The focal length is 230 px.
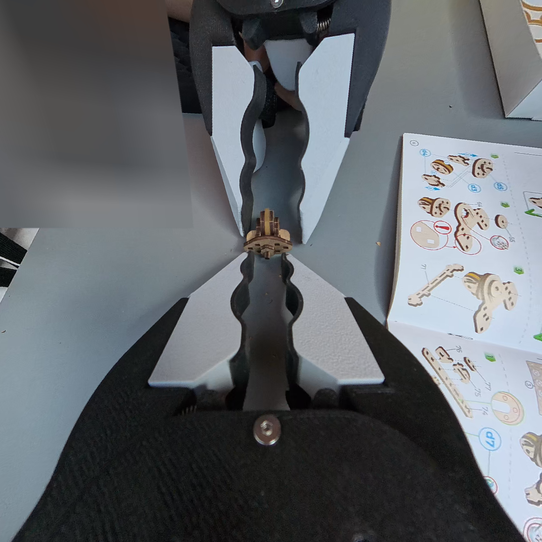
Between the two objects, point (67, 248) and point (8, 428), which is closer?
point (8, 428)

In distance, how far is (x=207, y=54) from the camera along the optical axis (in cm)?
12.1

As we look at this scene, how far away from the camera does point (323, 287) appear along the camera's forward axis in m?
0.10

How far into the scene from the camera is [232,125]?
0.426 ft

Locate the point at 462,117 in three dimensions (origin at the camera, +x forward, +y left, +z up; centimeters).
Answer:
(18.7, -15.8, 12.7)

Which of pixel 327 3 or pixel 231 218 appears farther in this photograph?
pixel 231 218

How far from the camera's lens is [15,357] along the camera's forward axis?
5.94 inches

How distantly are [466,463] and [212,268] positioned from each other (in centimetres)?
14.8

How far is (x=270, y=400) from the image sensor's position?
0.13 m

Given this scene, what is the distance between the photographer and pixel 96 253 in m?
0.17

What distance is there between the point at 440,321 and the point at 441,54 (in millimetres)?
250

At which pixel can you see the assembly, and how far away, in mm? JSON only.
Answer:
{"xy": [268, 239], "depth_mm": 142}

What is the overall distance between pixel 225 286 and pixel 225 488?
2.71 inches

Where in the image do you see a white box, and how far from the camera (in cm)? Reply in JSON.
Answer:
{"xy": [513, 58], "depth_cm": 18.0}

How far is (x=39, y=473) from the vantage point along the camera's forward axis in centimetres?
12.9

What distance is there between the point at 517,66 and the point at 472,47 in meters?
0.06

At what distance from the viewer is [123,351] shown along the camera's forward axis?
14.8 cm

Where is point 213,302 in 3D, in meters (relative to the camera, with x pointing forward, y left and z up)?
(0.092, 0.023, -0.013)

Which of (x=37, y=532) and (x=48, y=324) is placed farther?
(x=48, y=324)
